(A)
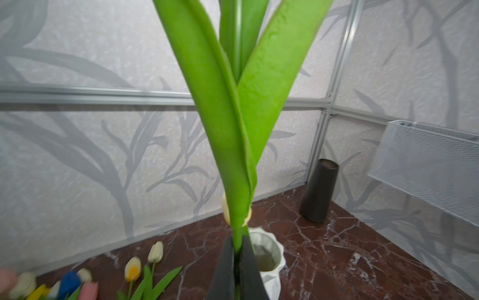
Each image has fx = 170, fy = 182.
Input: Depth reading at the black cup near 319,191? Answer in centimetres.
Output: 58.7
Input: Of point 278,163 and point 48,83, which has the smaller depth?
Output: point 48,83
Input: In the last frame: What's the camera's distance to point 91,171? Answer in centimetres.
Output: 41.1
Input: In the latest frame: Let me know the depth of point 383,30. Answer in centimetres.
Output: 59.0
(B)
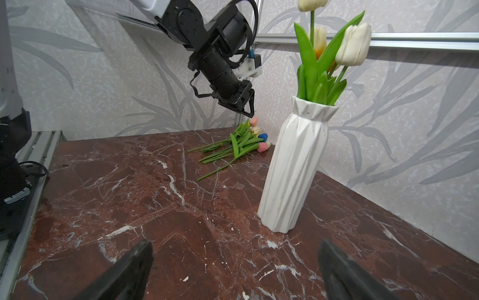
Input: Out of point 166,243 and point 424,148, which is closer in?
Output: point 166,243
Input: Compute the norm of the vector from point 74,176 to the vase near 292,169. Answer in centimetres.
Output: 47.5
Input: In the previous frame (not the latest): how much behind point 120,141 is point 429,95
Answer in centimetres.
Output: 9.6
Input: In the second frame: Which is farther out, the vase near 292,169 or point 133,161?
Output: point 133,161
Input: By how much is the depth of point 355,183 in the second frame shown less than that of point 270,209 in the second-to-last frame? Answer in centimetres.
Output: 11.0
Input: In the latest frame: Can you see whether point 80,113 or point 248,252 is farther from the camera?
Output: point 80,113
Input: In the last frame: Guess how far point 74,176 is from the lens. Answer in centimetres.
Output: 38.6
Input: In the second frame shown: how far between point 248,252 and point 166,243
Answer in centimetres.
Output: 14.2
